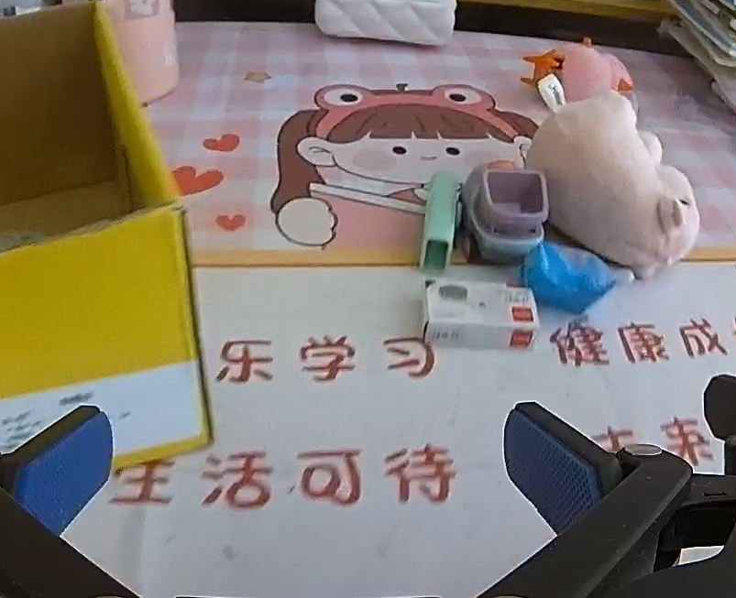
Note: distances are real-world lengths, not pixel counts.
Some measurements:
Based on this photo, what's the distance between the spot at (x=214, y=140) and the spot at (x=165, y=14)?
109 millimeters
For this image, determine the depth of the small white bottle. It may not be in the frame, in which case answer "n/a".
n/a
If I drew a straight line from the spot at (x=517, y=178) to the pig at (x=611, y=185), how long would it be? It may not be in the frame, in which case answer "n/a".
52 millimeters
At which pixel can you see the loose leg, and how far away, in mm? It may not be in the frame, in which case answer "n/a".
n/a
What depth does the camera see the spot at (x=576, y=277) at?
328 millimeters
